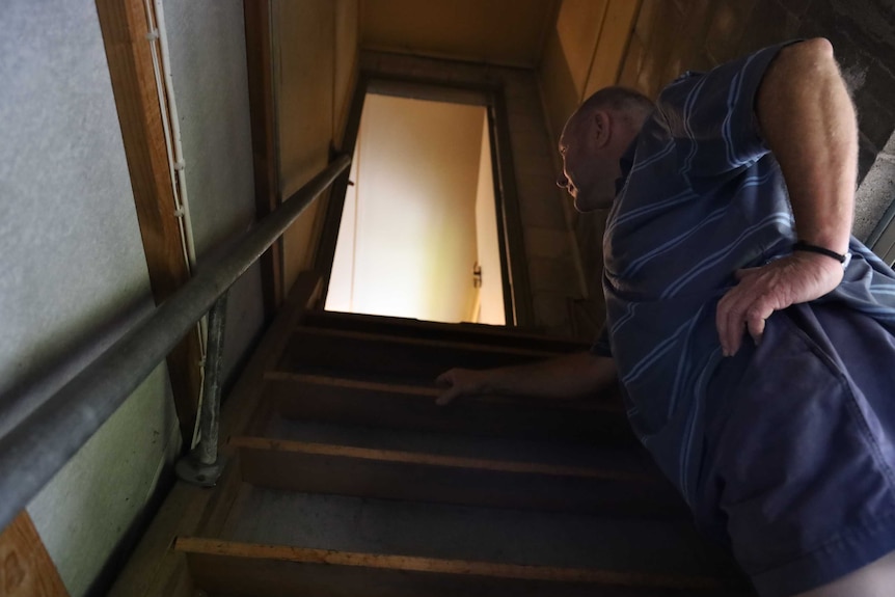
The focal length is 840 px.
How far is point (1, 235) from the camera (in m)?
0.78
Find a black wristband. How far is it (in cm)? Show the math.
Pixel: (819, 250)
Edges: (792, 245), (847, 258)
Apparent size = √((847 - 792)² + (258 - 245)²) = 57 px
Physical size ≈ 6.2 cm
Distance from the camera = focal length × physical size / apparent size = 840 × 6.2 / 57 = 91.4 cm
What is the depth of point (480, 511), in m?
1.47
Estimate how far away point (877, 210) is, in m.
1.32
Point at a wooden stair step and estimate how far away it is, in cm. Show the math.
Pixel: (471, 533)
Edges: (231, 512), (729, 558)
Apparent size = √((729 - 231)² + (558 - 512)²) = 500 px
Physical size ≈ 84.4 cm
Distance from the camera = focal length × physical size / apparent size = 840 × 84.4 / 500 = 141.8 cm
